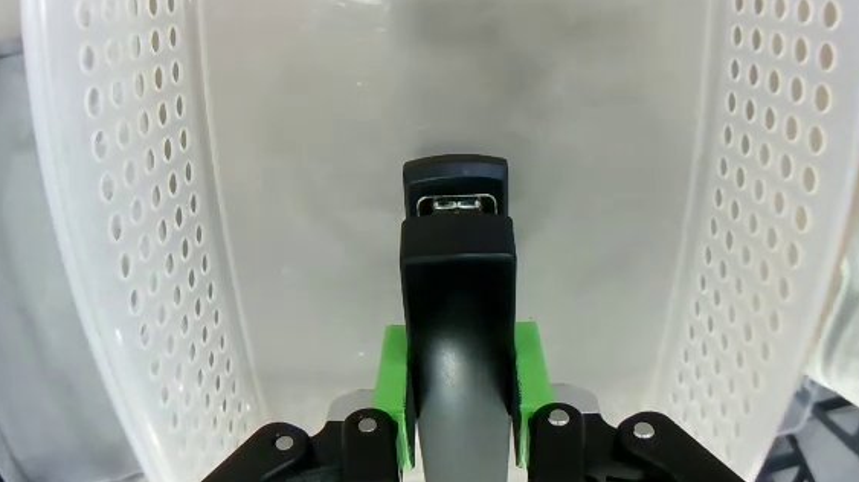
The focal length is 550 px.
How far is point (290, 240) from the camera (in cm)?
20.1
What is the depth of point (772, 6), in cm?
14.5
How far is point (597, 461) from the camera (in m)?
0.097
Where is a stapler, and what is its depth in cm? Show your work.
Location: (458, 331)
Edge pixels: (407, 331), (515, 327)
Size in the image = √((515 − 407)² + (331 − 327)²) = 108 px
True size ≈ 2.5 cm
Depth = focal length × true size ÷ size in the image = 550 × 2.5 ÷ 108 = 12.7 cm
